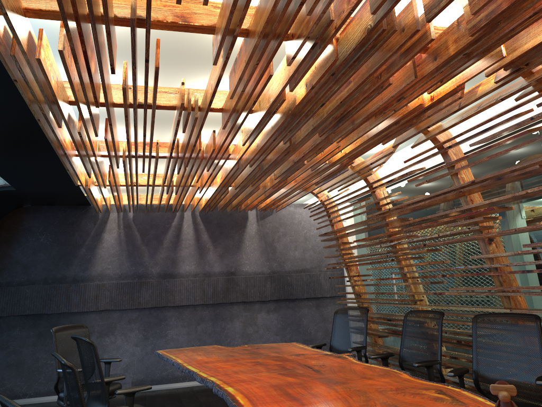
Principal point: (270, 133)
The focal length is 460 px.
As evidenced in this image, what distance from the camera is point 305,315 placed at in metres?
8.68

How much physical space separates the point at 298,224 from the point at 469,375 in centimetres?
467

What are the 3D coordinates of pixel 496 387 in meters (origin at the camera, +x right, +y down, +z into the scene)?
(1.09, 1.22, 2.24)

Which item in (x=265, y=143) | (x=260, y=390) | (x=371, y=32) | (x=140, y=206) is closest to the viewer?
(x=371, y=32)

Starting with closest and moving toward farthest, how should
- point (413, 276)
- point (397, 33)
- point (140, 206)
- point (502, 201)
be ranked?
1. point (397, 33)
2. point (502, 201)
3. point (413, 276)
4. point (140, 206)

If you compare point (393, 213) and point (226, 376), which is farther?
point (393, 213)

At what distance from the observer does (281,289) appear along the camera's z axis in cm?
869

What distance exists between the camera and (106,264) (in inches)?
318

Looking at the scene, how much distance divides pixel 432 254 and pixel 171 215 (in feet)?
15.1

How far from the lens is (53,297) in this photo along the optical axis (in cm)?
769

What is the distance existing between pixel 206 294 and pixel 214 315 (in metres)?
0.38

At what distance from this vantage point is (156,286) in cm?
815

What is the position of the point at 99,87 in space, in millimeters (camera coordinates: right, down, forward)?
(-1293, -350, 3494)

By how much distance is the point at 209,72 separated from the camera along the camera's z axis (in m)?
4.55

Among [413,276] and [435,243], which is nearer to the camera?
[435,243]

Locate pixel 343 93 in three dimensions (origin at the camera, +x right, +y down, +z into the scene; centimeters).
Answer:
(57, -32, 367)

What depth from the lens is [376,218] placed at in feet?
19.4

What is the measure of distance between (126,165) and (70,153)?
0.79 metres

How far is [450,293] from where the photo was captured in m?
4.87

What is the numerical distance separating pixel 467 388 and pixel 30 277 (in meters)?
6.69

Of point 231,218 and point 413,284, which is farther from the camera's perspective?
point 231,218

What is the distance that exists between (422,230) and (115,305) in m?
5.23

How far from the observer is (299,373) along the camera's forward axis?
4018mm
